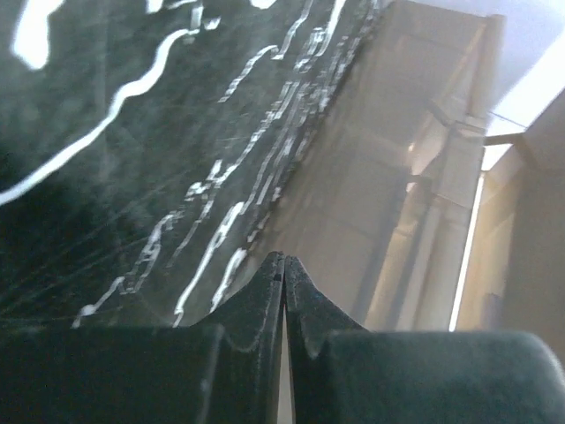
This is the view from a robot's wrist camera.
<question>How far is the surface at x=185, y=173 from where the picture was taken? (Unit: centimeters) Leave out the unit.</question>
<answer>9.7</answer>
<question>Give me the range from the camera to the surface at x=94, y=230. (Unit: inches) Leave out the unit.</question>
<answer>2.7</answer>
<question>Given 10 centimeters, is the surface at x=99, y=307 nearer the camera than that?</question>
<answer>Yes.</answer>
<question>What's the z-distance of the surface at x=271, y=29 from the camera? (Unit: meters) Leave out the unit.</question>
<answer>0.112</answer>
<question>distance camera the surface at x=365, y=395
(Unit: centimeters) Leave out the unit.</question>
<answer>3.0</answer>
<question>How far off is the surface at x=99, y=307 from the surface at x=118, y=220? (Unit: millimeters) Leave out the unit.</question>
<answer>21</answer>
